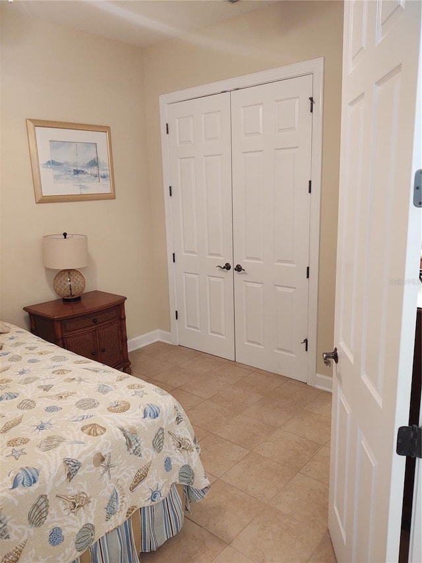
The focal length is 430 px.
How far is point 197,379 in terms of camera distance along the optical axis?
139 inches

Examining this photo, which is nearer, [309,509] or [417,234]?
[417,234]

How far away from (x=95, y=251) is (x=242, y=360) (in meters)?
1.62

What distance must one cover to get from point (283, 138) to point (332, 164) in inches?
17.2

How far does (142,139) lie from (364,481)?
3558 mm

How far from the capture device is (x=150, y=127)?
4055mm

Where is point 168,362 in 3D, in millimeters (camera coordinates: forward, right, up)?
(3918, -387, -731)

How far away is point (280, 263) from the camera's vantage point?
11.1 ft

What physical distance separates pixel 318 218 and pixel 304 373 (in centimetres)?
121

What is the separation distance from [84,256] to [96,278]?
565 millimetres

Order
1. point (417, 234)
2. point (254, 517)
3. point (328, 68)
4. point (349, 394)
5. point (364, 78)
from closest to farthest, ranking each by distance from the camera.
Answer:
point (417, 234) < point (364, 78) < point (349, 394) < point (254, 517) < point (328, 68)

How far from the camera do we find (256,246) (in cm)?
351

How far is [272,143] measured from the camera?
324cm

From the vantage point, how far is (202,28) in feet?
11.3

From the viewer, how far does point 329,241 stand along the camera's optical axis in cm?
311

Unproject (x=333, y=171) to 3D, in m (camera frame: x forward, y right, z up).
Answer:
(2.99, 0.85, 0.76)

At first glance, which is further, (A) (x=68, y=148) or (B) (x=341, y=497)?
(A) (x=68, y=148)

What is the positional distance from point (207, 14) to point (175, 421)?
2.90 meters

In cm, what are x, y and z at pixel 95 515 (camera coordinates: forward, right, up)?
(151, -40, -82)

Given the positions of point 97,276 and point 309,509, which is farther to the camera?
point 97,276

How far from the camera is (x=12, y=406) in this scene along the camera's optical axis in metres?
1.78

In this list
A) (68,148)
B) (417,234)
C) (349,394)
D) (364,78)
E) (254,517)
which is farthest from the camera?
(68,148)

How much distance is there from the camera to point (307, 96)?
3.02 metres
